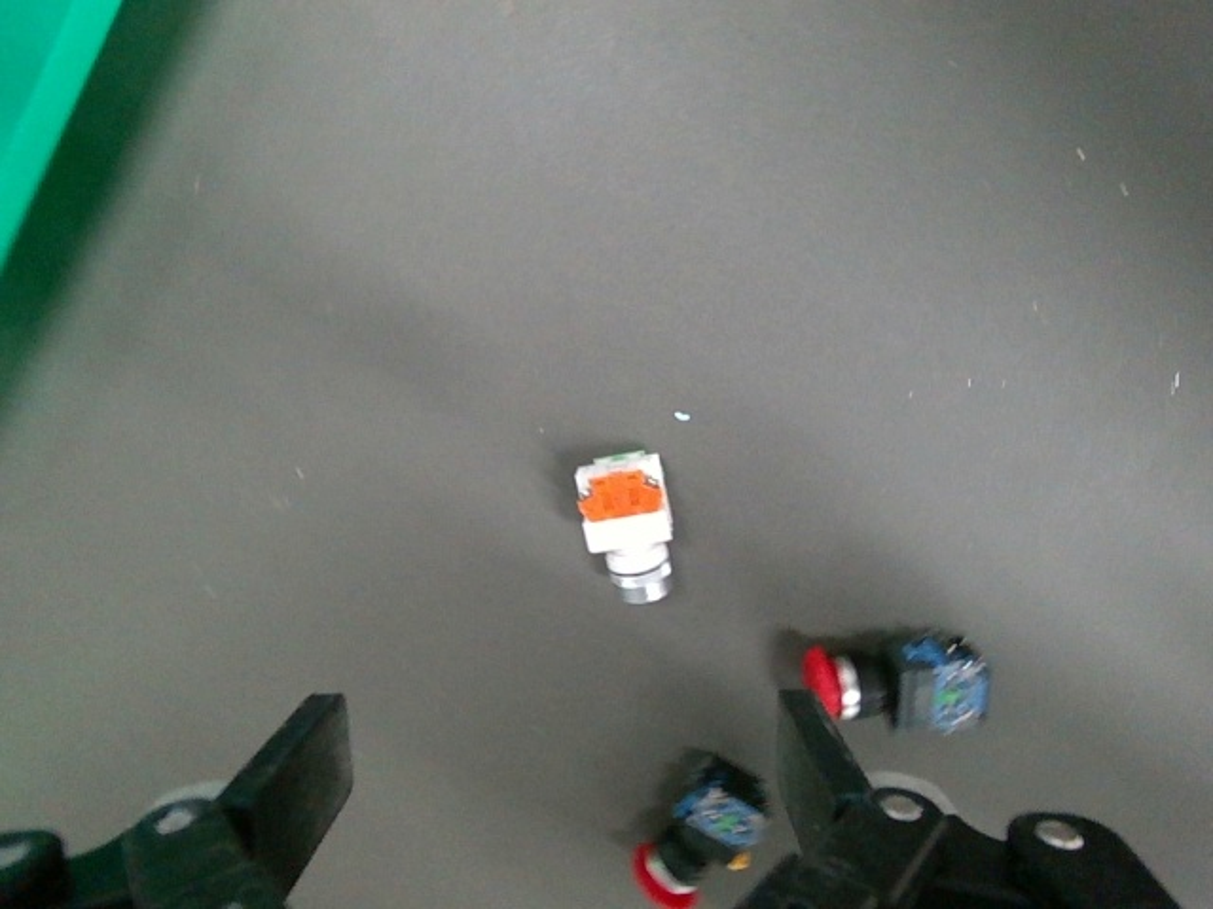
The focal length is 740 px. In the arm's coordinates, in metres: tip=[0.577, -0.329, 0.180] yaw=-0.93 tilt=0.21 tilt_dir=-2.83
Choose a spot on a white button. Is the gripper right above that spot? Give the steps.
White button: pixel (630, 521)
Going straight down, the gripper lands at: (613, 503)
Error right in the picture ≈ 0.008 m
Error up in the picture ≈ -0.008 m
Picture right, in the arm's axes = (cos(yaw), sin(yaw)) = (cos(-0.93), sin(-0.93)) = (0.598, -0.802)
Picture up, in the arm's axes = (-sin(yaw), cos(yaw)) = (0.802, 0.598)
Move = error right · picture right + error up · picture up = 0.008 · (0.598, -0.802) + (-0.008) · (0.802, 0.598) = (-0.002, -0.011) m
Target = tip + move = (0.577, -0.329) + (-0.002, -0.011) = (0.575, -0.340) m
Distance to move = √((-0.002)² + (-0.011)²) = 0.011 m
Lined up (within 0.02 m)? 0.011 < 0.02, so yes
